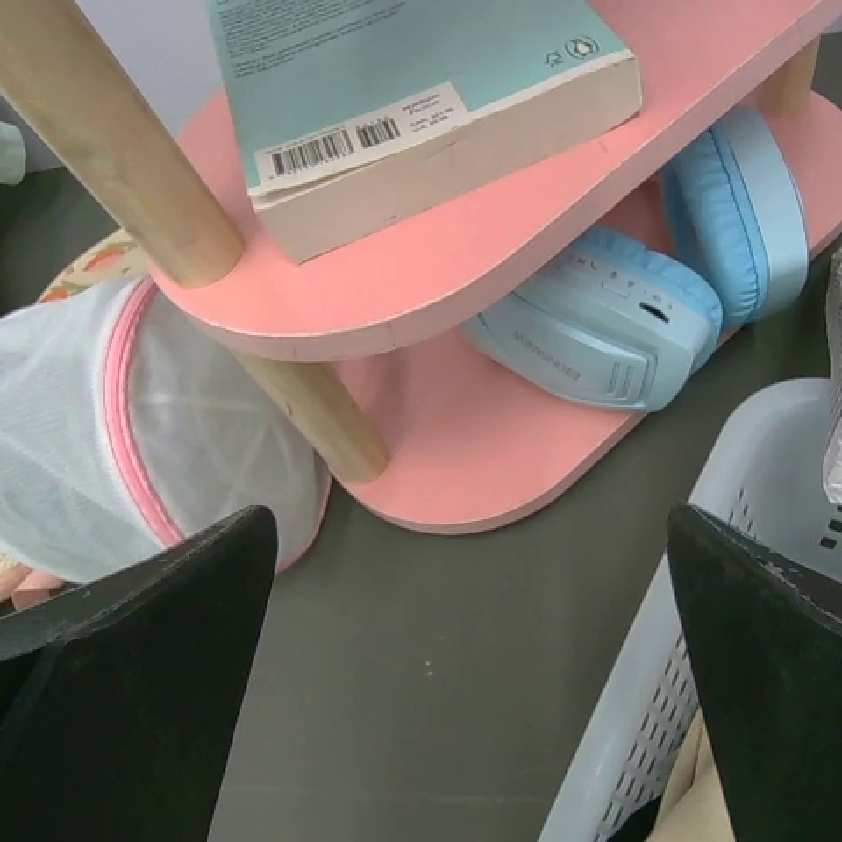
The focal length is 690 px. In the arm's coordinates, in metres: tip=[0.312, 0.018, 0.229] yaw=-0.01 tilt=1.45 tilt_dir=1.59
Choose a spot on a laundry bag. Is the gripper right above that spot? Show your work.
Laundry bag: at (104, 430)
Spot straight below the gripper: (571, 707)
Error right in the picture ~ -0.177 m
Error up in the picture ~ 0.090 m
Picture right, in the arm's axes = (cos(yaw), sin(yaw)) = (cos(-0.01), sin(-0.01)) = (1.000, -0.010)
Picture up, in the arm's axes = (-sin(yaw), cos(yaw)) = (0.010, 1.000)
Move = error right * picture right + error up * picture up = -0.177 * (1.000, -0.010) + 0.090 * (0.010, 1.000) = (-0.176, 0.092) m
Target = tip + move = (0.312, 0.018) + (-0.176, 0.092) = (0.136, 0.110) m
Distance to move = sqrt((-0.176)**2 + 0.092**2) = 0.199 m
Lined up (within 0.02 m)? 0.199 >= 0.02, so no
